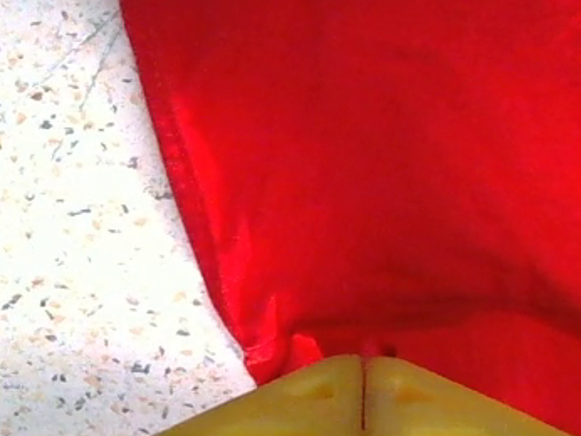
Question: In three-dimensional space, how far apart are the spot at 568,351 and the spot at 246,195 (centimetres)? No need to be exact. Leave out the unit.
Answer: 12

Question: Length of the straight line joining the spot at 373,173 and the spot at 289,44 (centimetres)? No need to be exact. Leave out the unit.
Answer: 4

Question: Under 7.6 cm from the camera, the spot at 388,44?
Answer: No.

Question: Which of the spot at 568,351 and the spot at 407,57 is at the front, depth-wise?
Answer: spot at 407,57

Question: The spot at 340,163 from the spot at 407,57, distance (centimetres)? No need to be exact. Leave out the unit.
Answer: 4

